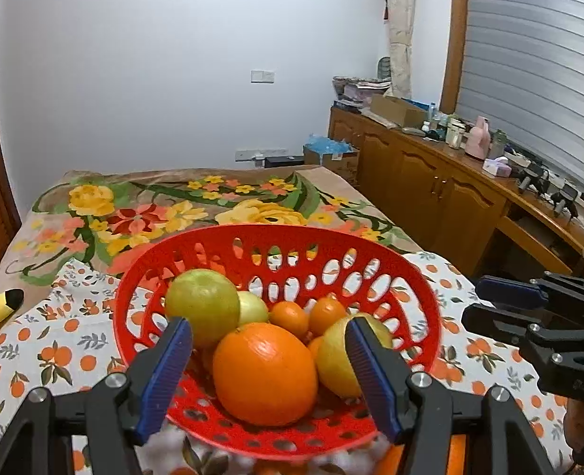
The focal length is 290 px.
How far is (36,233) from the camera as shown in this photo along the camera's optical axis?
706mm

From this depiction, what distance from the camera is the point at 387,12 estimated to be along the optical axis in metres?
1.75

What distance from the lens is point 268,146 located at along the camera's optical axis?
7.049ft

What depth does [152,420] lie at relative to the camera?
0.06 meters

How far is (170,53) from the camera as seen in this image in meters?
1.47

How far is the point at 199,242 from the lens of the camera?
10.87 inches

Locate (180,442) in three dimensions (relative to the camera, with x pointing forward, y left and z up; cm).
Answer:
(18.2, 8.9, -16.9)

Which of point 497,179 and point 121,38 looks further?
point 121,38

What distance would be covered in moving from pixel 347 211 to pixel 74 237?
100.7 centimetres

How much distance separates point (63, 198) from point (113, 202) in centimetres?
22.3

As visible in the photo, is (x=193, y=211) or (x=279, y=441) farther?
(x=193, y=211)

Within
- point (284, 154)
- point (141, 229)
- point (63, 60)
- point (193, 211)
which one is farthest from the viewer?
point (284, 154)

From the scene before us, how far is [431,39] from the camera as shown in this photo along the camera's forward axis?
1507mm

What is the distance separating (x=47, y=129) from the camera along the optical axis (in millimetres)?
1329

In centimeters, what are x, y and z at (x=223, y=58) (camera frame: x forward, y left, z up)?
(163.2, 43.3, 120.4)

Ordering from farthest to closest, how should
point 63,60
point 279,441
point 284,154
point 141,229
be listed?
point 284,154 → point 63,60 → point 141,229 → point 279,441

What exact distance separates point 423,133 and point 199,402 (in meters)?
1.79

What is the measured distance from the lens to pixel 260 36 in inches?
64.27

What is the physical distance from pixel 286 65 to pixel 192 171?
1.17 metres

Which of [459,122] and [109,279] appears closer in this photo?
[109,279]

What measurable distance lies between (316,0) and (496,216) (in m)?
1.84

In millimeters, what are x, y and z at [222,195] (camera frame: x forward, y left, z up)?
(1142, 281, 173)

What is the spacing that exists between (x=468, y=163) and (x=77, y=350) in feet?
5.17
